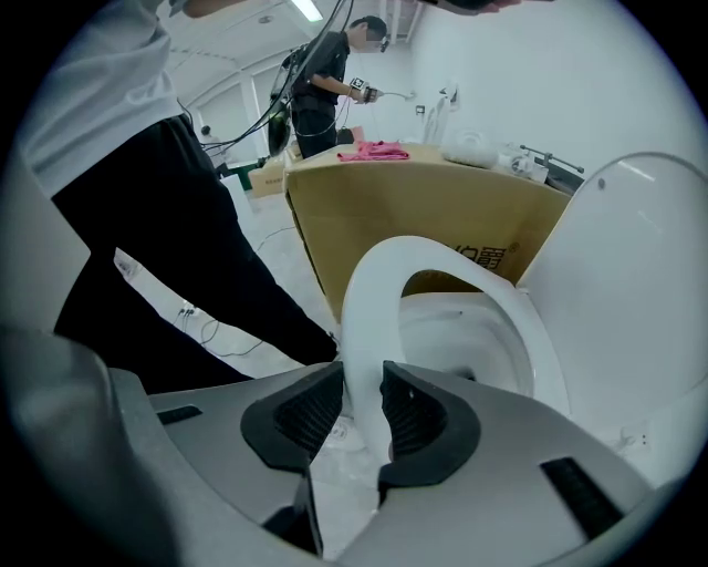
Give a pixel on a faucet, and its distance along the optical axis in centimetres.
I can't spot any faucet.
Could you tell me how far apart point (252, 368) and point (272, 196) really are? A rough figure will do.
They're about 259 centimeters apart.
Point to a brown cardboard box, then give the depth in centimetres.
(420, 209), 34 centimeters
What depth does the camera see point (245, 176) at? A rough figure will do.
It's about 245 centimeters away.
